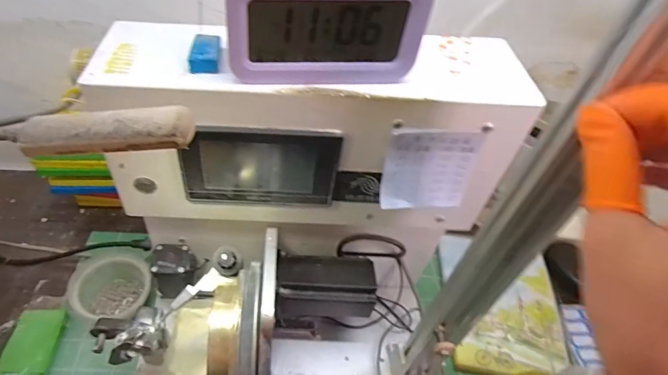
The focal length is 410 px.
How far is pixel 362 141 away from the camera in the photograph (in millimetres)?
350

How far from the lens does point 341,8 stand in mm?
288

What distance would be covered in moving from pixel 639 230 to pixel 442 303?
205 millimetres

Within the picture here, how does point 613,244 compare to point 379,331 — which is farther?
point 379,331

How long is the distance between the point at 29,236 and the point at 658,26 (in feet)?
2.360

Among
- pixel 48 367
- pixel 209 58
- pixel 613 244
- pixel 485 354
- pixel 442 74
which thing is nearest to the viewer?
pixel 613 244

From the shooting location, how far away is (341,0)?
0.926 ft

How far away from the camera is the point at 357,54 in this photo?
1.025 feet

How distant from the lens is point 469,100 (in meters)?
0.333

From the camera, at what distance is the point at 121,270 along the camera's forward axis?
52.5 cm

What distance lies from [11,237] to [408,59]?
613mm

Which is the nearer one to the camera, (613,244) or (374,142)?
(613,244)

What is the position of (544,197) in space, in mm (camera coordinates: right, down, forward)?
(128, 7, 280)

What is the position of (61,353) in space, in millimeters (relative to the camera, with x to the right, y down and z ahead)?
(-342, 208, 463)

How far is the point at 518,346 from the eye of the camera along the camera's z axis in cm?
55.3

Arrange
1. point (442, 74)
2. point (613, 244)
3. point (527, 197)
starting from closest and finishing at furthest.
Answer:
point (613, 244), point (527, 197), point (442, 74)

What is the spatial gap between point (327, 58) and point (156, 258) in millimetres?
301

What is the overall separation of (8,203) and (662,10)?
2.579ft

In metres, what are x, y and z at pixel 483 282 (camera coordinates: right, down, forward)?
(0.116, 0.076, 0.347)

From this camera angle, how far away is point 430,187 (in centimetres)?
37.8

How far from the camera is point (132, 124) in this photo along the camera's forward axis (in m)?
0.203

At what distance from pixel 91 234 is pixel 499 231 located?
1.820 feet

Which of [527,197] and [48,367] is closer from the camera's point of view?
[527,197]
